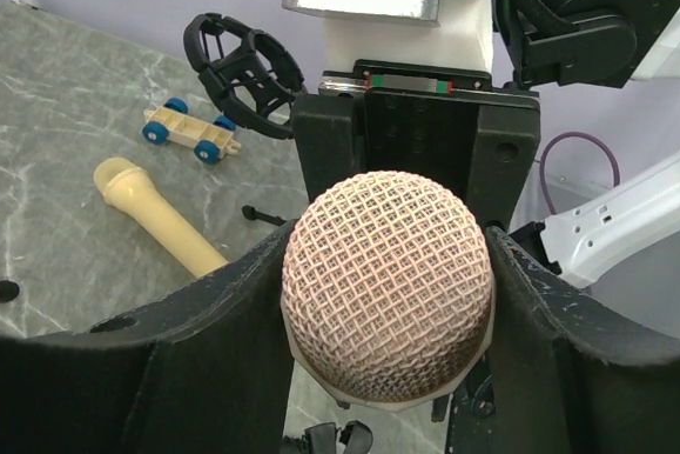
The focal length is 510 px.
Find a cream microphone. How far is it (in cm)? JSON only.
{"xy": [386, 278], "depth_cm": 10.5}
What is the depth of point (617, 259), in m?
0.449
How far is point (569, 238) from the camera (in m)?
0.462
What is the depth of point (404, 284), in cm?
10.5
